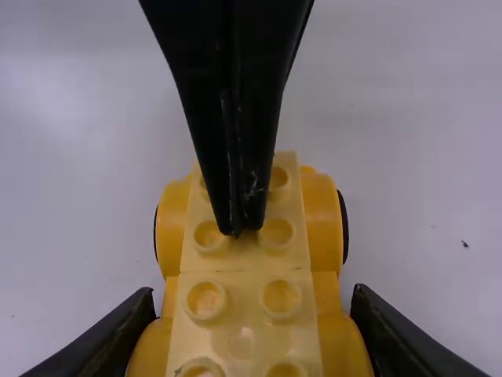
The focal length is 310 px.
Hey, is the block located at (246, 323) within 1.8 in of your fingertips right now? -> Yes.
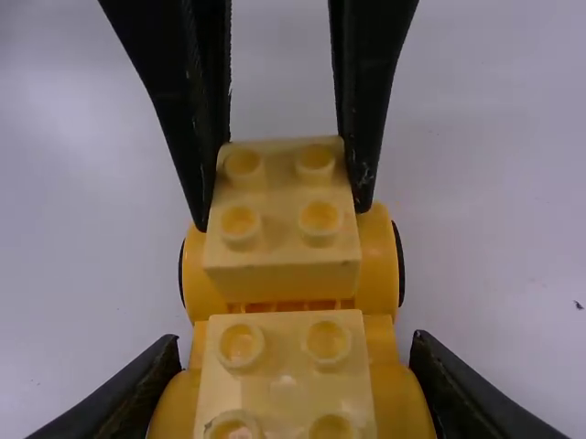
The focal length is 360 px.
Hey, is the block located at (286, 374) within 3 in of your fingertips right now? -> Yes.
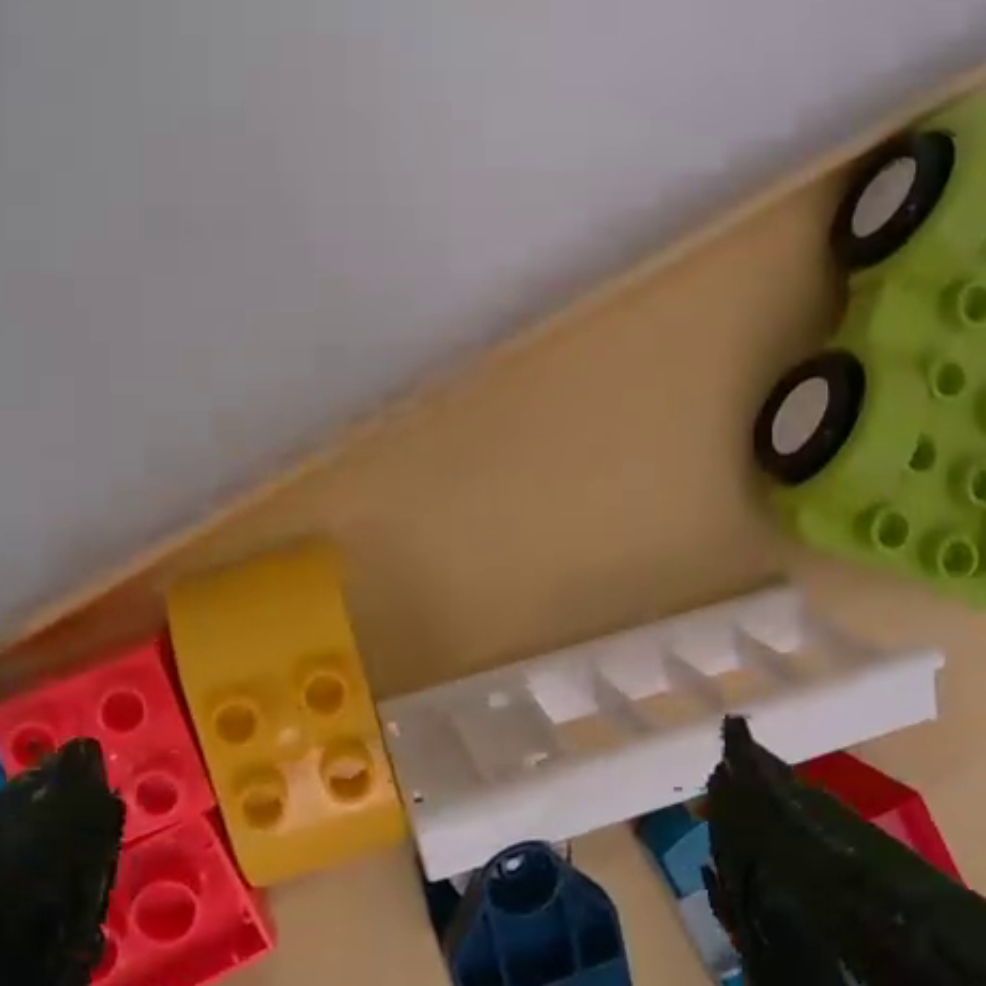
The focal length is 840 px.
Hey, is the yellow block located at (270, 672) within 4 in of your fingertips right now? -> Yes.
